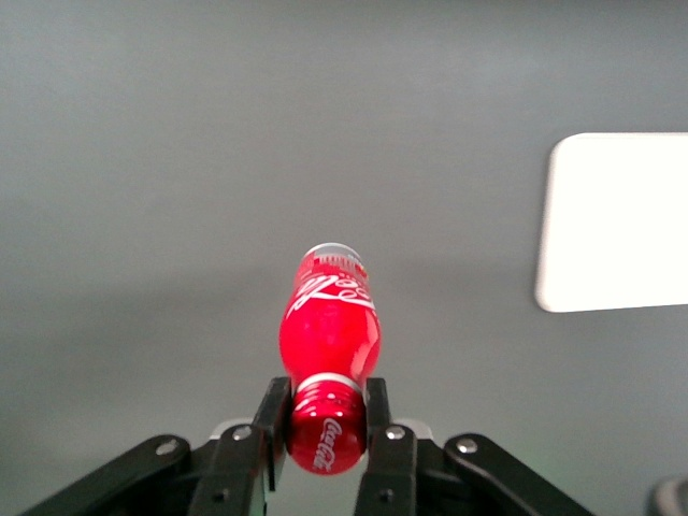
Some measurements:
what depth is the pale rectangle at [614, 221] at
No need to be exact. Around 60cm
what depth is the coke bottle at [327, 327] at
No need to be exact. Around 18cm
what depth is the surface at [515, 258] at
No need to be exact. Around 59cm
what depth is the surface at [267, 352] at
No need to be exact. Around 57cm
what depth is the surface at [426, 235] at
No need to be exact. Around 56cm
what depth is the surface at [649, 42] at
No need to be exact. Around 54cm
